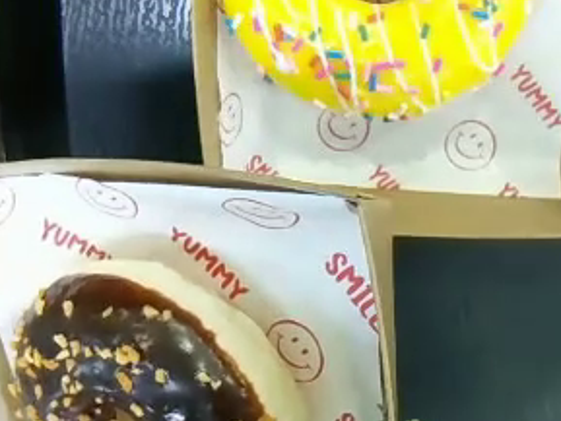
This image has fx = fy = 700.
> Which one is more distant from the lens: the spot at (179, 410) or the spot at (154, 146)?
the spot at (154, 146)
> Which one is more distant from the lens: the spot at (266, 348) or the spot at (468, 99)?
the spot at (468, 99)
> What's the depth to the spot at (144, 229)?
That's 6.0 inches.
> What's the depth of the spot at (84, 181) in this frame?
I'd estimate 6.1 inches.
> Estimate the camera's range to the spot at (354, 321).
Somewhere near 5.7 inches.
